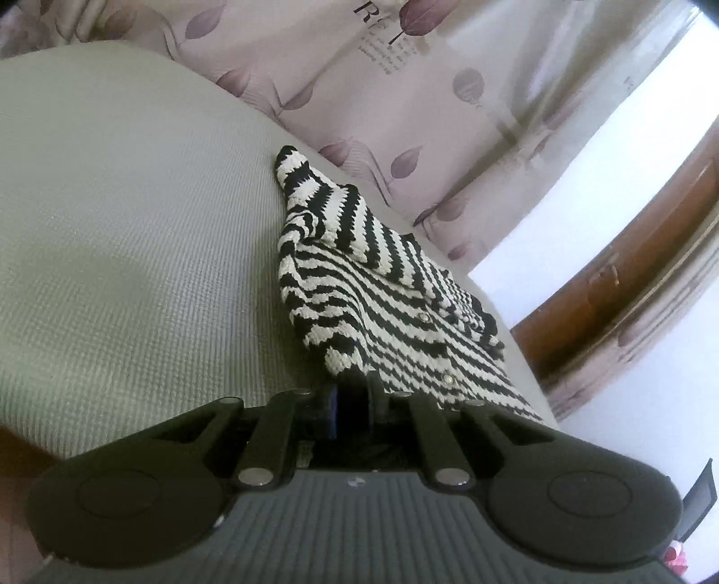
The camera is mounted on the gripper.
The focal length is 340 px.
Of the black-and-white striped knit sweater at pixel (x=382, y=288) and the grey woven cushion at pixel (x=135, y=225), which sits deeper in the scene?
black-and-white striped knit sweater
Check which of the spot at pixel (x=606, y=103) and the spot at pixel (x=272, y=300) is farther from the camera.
spot at pixel (x=606, y=103)
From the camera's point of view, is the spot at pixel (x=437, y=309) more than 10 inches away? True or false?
True.
